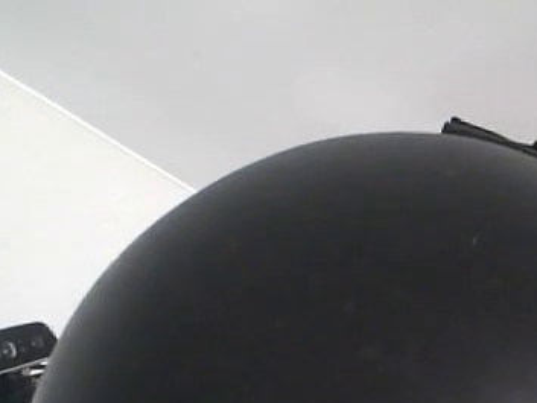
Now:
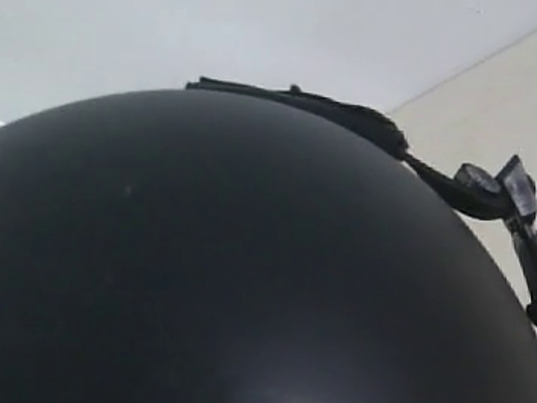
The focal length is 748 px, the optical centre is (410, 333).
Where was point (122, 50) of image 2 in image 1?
[263, 121]
